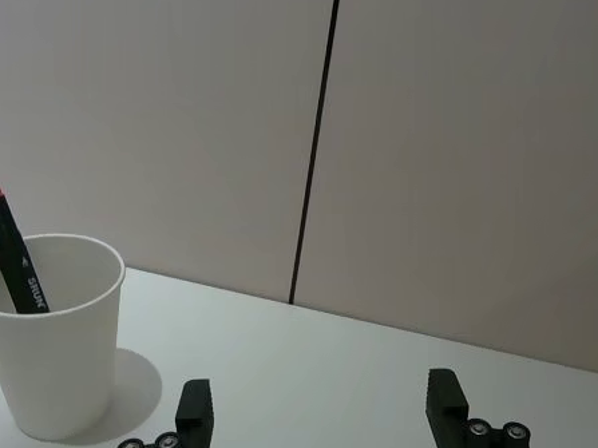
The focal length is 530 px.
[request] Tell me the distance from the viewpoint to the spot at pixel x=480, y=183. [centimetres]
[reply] 41.5
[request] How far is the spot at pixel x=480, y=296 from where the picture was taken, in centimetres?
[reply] 45.7
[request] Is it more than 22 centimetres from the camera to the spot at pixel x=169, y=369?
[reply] yes
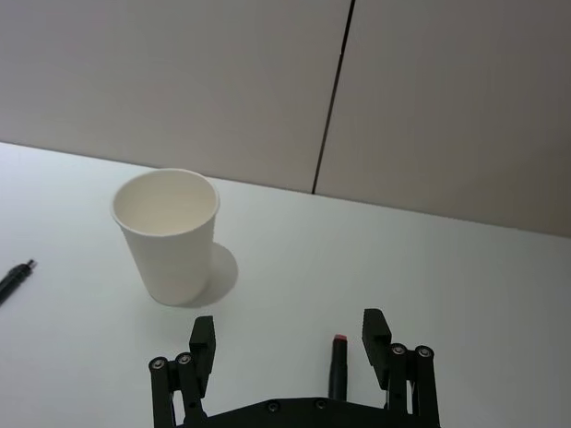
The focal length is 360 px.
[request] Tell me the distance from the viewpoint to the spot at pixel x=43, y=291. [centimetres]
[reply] 36.6
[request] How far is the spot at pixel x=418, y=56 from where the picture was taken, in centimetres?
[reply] 38.1
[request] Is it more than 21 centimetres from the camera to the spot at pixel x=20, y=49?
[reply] yes
